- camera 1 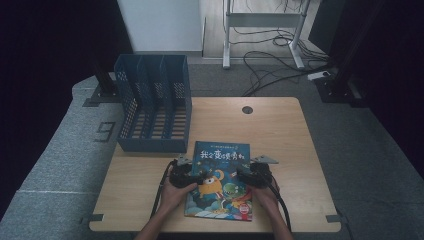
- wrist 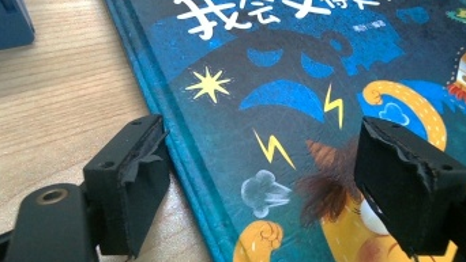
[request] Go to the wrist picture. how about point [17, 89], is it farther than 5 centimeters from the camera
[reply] yes
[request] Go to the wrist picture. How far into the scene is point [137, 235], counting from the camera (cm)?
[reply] approx. 7.3 centimeters
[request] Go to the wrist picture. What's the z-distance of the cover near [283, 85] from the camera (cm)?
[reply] approx. 12.5 centimeters
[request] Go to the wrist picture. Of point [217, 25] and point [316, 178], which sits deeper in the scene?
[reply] point [217, 25]
